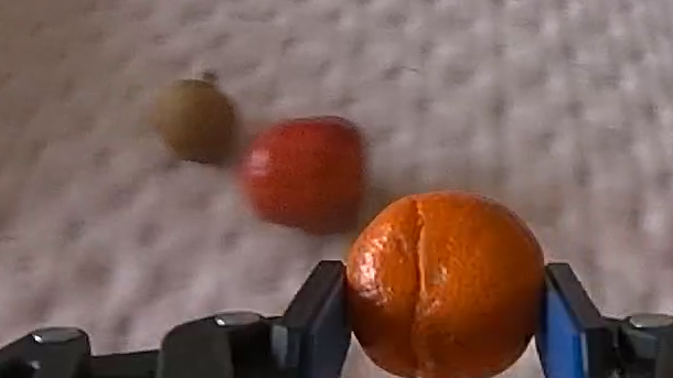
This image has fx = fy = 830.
Question: Moving straight at a fixed speed, which of the peeled-looking orange mandarin seen at (444,283) or the brown fruit seen at (192,118) would take the camera fewer seconds to touch?
[A] the peeled-looking orange mandarin [B] the brown fruit
Answer: A

Question: Name the side of the brown fruit seen at (192,118) where the peeled-looking orange mandarin seen at (444,283) is, left or right.
[A] right [B] left
Answer: A

Question: If the red fruit seen at (301,170) is nudged a bit to the left in the camera view, does the horizontal gap between it and the peeled-looking orange mandarin seen at (444,283) shrink?
[A] yes [B] no
Answer: B

Question: If this picture were rotated 90 degrees clockwise, which of the peeled-looking orange mandarin seen at (444,283) or the red fruit seen at (301,170) would be further left?
[A] the peeled-looking orange mandarin [B] the red fruit
Answer: A

Question: Which way would a fan aimed from the red fruit seen at (301,170) at the brown fruit seen at (192,118) push the air, left or right as seen by the camera?
[A] left [B] right
Answer: A

